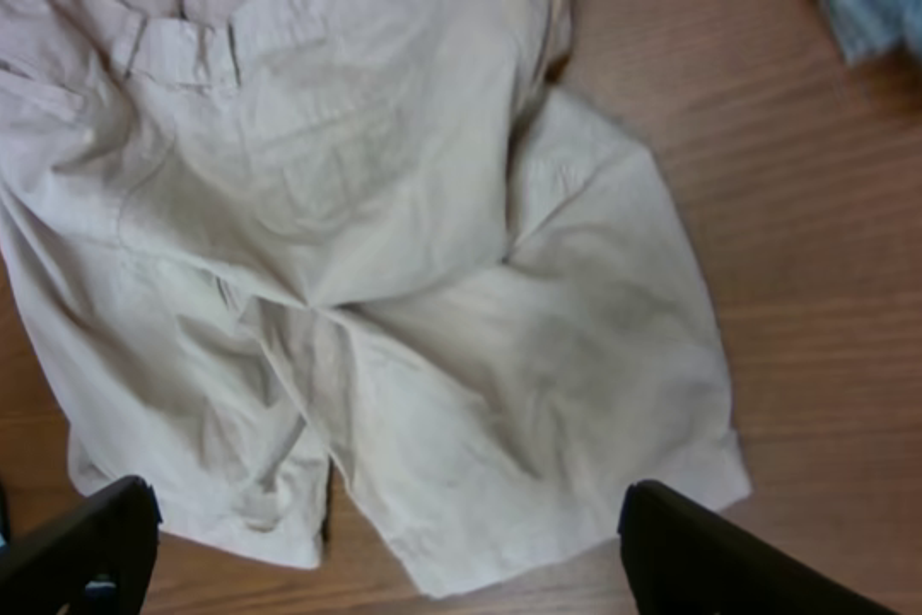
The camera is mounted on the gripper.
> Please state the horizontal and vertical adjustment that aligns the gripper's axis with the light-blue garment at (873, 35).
23.1 cm to the right; 8.0 cm up
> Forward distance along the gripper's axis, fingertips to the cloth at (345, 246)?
29.0 cm
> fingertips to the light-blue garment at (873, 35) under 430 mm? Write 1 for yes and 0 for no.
1
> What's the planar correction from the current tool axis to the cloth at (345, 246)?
3.1 cm to the left; 5.0 cm down
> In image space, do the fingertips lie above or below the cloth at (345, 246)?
below
